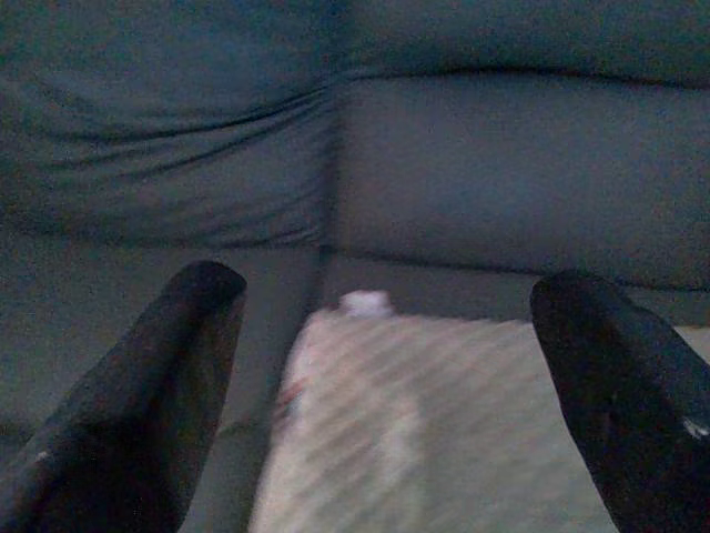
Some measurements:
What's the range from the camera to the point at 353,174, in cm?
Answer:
60.9
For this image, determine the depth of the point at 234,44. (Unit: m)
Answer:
0.527
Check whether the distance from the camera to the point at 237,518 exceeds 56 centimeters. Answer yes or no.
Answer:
no
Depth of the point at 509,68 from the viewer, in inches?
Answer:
21.6
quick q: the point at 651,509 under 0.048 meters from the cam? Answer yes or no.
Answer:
no
